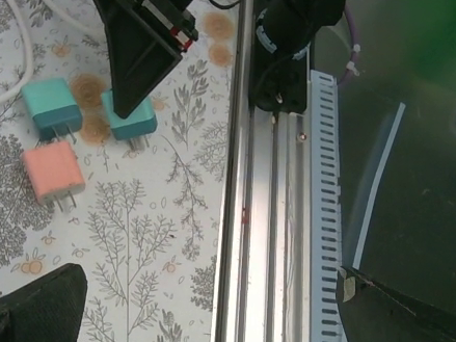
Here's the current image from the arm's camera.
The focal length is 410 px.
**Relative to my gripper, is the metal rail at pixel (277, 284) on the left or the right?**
right

